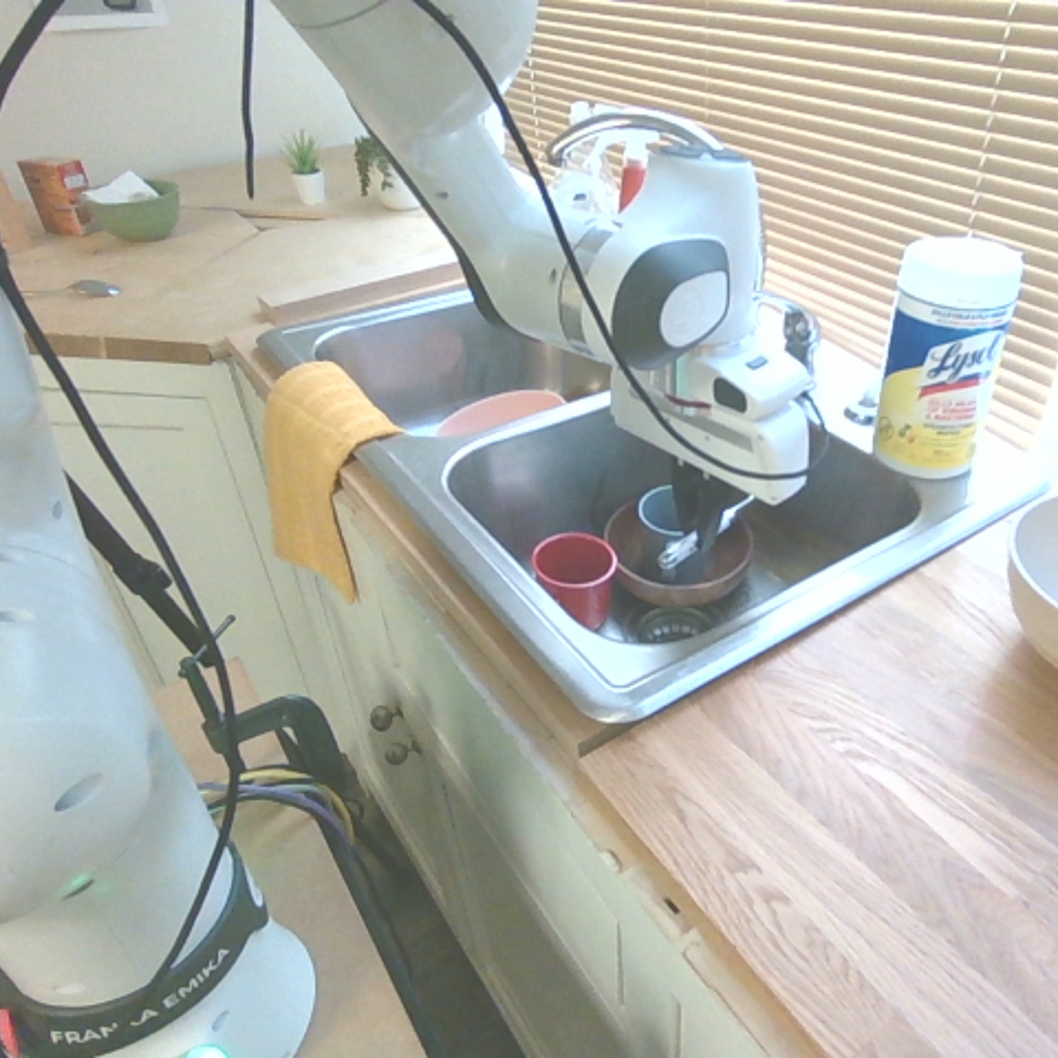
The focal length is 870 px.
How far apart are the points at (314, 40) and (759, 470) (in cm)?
41.5
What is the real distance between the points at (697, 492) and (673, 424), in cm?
6.7
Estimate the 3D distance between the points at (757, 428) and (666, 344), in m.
0.117
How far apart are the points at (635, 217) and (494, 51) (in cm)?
18.8
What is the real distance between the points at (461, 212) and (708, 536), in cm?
36.9
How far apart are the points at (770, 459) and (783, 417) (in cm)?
3.4
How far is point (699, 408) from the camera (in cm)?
69.1
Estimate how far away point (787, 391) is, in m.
0.650
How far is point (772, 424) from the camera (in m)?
0.655
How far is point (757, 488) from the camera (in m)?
0.691
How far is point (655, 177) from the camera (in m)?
0.578
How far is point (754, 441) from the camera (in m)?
0.664
